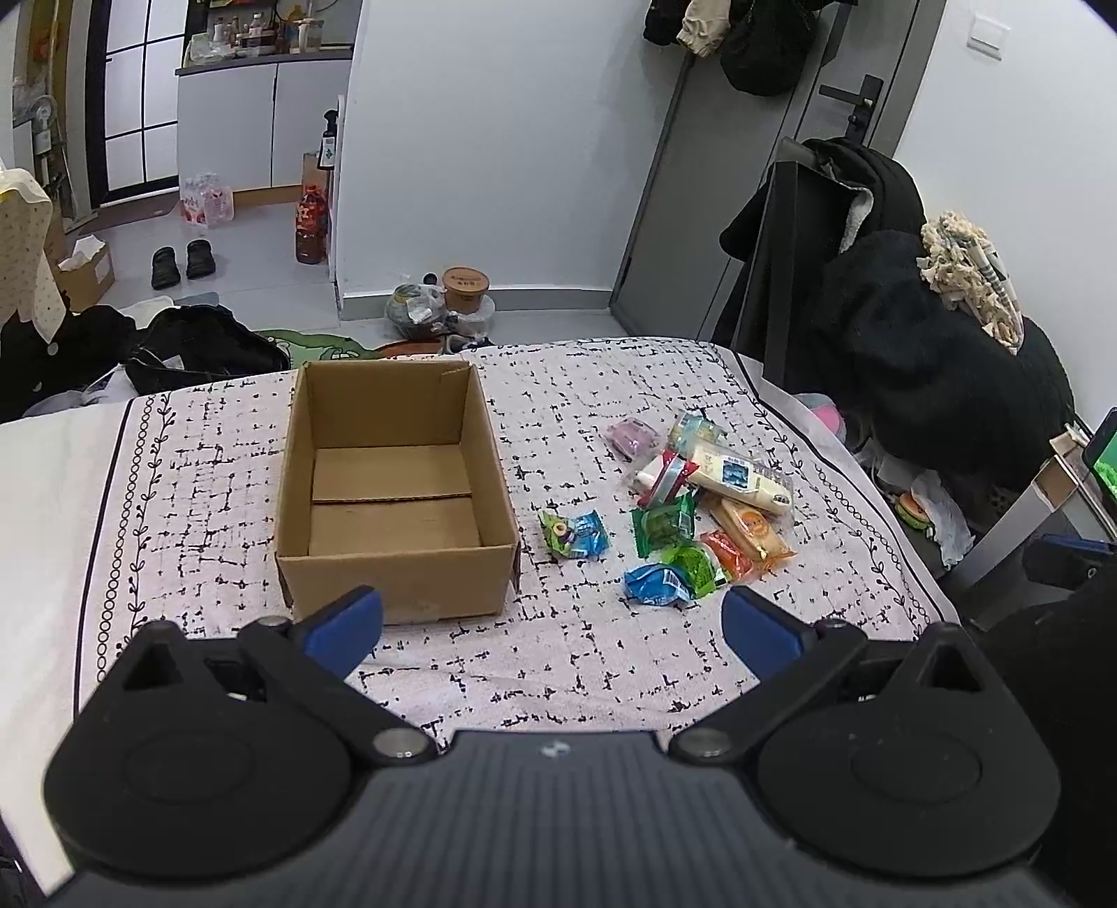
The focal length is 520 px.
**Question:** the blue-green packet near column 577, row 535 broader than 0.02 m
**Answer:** yes

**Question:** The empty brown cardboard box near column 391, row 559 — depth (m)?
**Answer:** 0.295 m

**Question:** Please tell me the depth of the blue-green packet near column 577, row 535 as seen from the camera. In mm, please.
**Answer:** 433 mm

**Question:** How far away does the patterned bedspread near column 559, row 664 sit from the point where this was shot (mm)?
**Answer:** 365 mm

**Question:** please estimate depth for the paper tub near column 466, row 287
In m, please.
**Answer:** 1.380 m

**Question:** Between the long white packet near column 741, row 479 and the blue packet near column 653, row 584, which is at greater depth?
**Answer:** the long white packet

